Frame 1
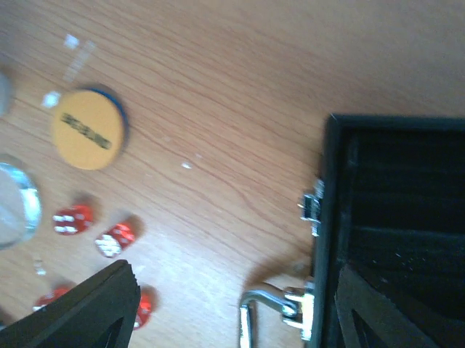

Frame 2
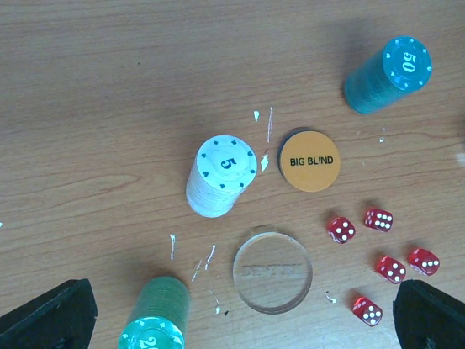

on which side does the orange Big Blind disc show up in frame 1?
left
